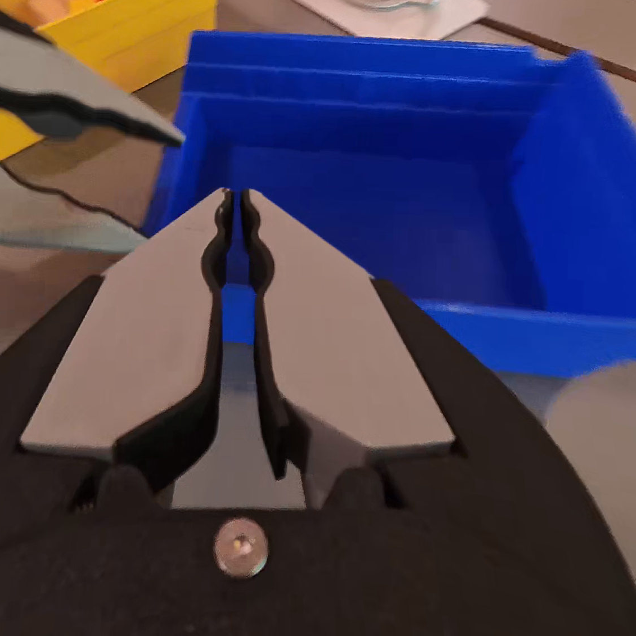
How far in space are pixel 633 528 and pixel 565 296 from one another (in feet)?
0.418

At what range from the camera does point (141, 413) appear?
0.068 metres

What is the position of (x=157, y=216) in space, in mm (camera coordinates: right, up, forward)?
(-102, 65, 264)

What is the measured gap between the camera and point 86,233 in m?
0.160

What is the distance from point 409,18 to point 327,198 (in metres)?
0.294

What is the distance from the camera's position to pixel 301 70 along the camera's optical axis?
1.044 ft

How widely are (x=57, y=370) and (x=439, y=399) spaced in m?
0.061

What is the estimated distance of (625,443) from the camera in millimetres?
319

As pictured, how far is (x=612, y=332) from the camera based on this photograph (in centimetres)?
23.1

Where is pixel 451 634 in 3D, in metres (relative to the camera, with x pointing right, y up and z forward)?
(0.012, -0.029, 0.053)

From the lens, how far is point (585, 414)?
1.061 ft

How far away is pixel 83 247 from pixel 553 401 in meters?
0.291

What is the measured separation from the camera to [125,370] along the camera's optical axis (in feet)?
0.239

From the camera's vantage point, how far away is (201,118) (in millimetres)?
343

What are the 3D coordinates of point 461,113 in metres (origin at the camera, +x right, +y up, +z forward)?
(0.108, 0.163, 0.354)

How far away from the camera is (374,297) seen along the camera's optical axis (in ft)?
0.310
